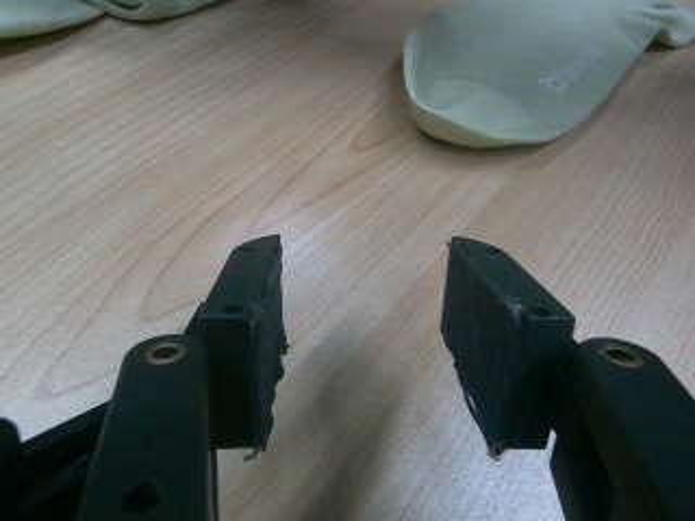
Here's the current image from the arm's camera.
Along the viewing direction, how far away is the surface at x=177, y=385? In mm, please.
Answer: Around 61 mm.
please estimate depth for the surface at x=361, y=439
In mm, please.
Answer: Around 112 mm.
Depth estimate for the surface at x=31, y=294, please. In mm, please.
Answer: Around 120 mm.
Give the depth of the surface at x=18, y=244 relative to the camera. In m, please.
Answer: Around 0.128 m.
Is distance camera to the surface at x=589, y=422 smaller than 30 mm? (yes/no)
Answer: No.
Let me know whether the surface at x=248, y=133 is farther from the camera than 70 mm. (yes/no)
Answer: Yes.
